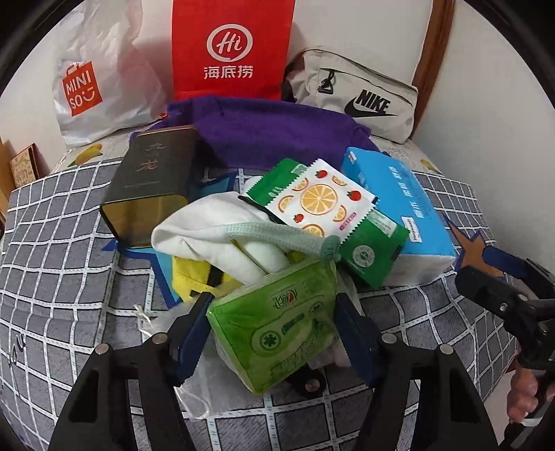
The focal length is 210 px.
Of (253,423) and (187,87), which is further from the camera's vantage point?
(187,87)

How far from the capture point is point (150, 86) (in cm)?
27.6

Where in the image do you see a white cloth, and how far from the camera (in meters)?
[208,236], 0.121 meters

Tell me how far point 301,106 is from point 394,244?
353 millimetres

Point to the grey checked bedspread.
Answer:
(59, 264)

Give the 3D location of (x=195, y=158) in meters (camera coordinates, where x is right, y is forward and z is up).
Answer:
(-0.073, 0.178, 0.077)

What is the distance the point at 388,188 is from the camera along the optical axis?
7.18 inches

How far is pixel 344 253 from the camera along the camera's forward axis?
14.5 centimetres

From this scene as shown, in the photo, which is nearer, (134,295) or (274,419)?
(274,419)

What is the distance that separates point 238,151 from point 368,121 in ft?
1.106

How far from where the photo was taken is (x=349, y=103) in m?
0.361

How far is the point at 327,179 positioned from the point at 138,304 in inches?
7.18

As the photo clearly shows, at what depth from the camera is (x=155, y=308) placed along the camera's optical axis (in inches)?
5.55

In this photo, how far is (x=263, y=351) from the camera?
0.093 metres

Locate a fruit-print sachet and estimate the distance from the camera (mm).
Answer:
(319, 201), 155 mm

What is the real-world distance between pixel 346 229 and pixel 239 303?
91mm

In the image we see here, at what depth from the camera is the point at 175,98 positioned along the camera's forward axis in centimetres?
33.7

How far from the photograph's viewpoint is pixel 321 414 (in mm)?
113

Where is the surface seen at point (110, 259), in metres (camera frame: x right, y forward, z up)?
(-0.149, 0.153, -0.017)

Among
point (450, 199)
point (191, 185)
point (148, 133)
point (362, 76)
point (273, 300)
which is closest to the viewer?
point (273, 300)

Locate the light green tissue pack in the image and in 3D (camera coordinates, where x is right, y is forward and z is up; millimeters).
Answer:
(278,328), at (2, 96, -42)
